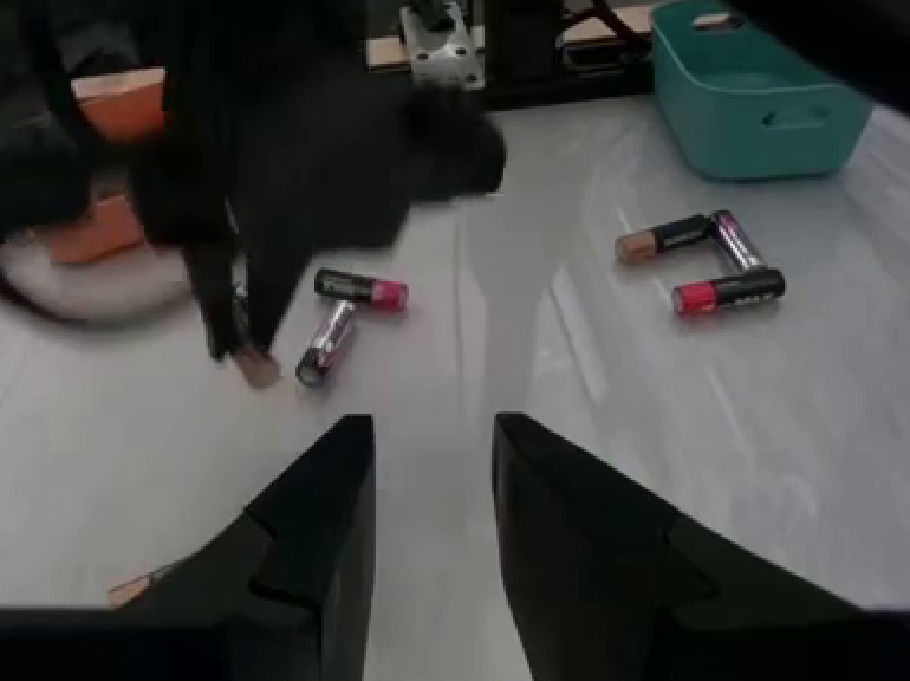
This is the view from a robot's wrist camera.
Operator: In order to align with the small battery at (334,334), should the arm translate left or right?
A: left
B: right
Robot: A
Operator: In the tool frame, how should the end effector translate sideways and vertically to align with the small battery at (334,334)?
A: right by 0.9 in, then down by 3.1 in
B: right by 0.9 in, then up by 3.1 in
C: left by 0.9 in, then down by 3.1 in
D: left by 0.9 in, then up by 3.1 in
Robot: C
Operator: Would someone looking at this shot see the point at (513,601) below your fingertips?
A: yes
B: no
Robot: A
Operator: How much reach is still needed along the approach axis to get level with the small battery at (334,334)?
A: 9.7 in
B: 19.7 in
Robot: A
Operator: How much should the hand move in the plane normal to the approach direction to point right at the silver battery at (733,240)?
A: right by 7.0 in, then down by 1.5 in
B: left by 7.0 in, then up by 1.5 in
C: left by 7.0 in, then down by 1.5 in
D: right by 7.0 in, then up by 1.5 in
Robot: A
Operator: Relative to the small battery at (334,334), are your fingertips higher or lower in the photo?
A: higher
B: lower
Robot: B
